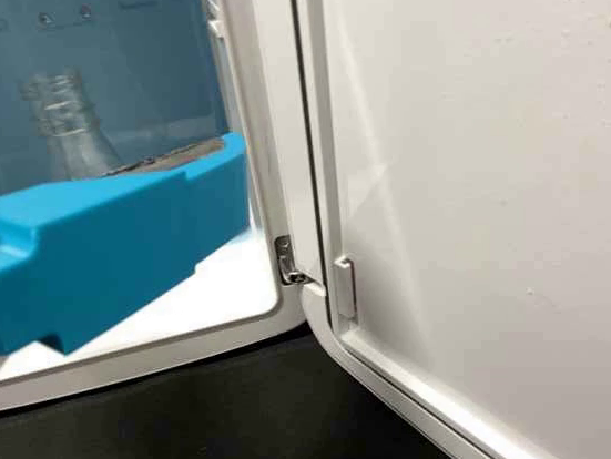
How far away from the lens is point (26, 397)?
0.951 ft

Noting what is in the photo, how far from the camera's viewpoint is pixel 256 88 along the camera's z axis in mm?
234

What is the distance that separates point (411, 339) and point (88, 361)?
0.637ft

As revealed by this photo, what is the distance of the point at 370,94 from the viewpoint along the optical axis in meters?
0.183

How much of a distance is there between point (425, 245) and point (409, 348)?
0.206 feet

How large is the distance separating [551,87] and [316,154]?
10.2 centimetres

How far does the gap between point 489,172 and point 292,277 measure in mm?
144

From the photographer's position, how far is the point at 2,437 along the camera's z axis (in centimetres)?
28.2

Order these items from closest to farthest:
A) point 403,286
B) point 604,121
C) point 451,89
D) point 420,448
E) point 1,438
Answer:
1. point 604,121
2. point 451,89
3. point 403,286
4. point 420,448
5. point 1,438

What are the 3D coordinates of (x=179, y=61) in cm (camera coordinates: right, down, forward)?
(-10.8, -14.4, 41.7)

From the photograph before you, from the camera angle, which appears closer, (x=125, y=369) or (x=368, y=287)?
(x=368, y=287)

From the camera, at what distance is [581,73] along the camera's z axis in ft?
0.406

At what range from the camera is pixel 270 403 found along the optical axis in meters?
0.282

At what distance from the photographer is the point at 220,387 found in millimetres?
295

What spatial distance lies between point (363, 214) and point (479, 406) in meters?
0.095

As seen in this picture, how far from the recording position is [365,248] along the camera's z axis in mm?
225

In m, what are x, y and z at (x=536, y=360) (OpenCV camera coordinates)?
(0.080, 0.046, 0.171)

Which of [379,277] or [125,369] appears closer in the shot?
[379,277]

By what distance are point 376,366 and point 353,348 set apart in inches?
0.66

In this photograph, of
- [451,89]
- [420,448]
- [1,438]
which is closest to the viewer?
[451,89]

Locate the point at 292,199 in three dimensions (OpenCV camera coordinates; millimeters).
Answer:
(-7, -16, 251)

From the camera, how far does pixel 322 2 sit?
0.602 ft
